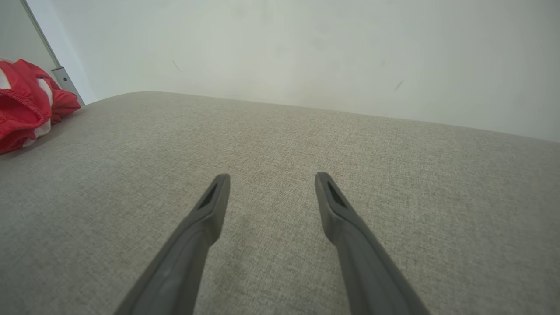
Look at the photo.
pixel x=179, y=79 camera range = 0.574 metres
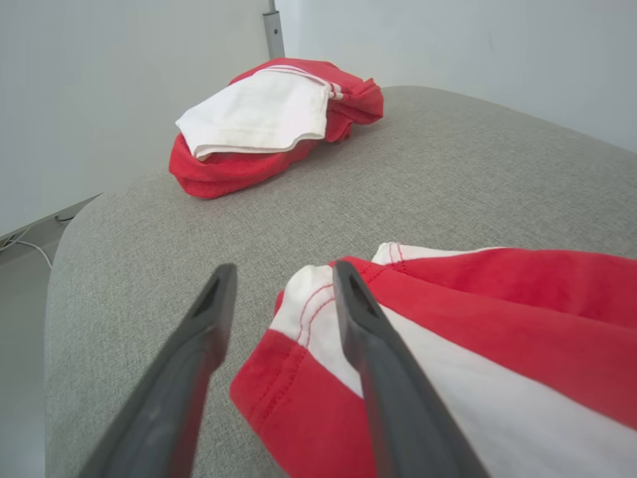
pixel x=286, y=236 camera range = 0.201 metres
